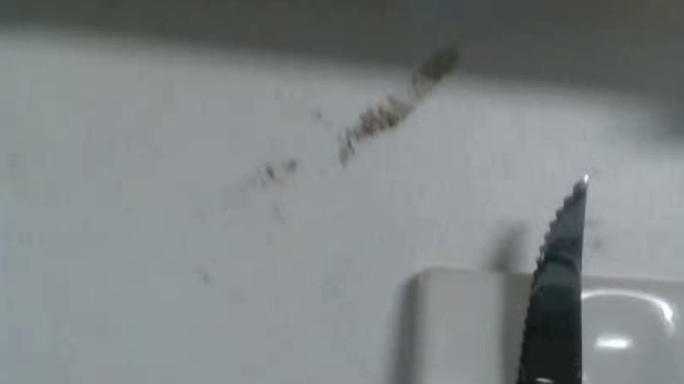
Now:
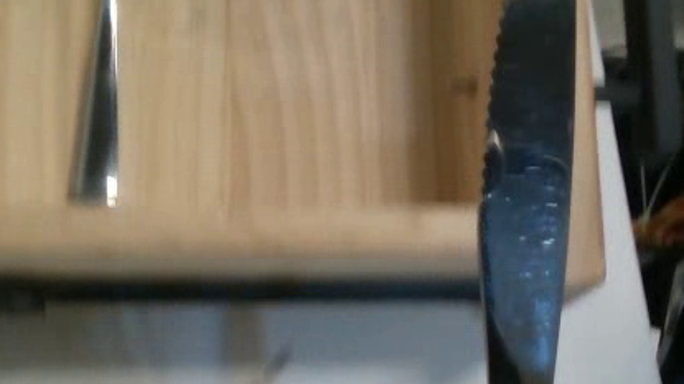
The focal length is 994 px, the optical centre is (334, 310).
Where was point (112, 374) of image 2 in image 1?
[178, 52]
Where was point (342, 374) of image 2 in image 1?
[535, 100]
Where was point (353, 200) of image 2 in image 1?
out of view
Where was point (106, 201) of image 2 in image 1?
out of view
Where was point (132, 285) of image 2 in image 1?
out of view
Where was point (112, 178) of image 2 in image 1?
out of view
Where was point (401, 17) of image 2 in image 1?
out of view
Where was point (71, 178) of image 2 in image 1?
out of view
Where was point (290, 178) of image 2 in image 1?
out of view
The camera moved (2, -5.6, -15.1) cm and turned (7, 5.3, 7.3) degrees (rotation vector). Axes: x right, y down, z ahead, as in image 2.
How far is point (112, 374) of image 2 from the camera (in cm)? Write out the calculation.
In image 1: (178, 52)
Lens distortion: small
Without the rotation = (178, 52) rotated by (-7, -5.3, -7.3) degrees = (63, 202)
Shift in y = 202 - 374 = -172 px
Pixels from centre = 202 - 310 = -108 px
Depth = (focal length · move down - pixels from centre · move ahead) / shift = (994 · (-5.6) - (-108) · (-15.1)) / (-172) = (-5566.4 - 1630.8) / (-172) = -7197.2 / (-172) = 41.8 cm
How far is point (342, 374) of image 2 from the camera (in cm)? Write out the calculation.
In image 1: (535, 100)
Lens distortion: small
Without the rotation = (535, 100) rotated by (-7, -5.3, -7.3) degrees = (418, 209)
Shift in y = 209 - 374 = -165 px
Pixels from centre = 209 - 310 = -101 px
Depth = (focal length · move down - pixels from centre · move ahead) / shift = (994 · (-5.6) - (-101) · (-15.1)) / (-165) = (-5566.4 - 1525.1) / (-165) = -7091.5 / (-165) = 43.0 cm
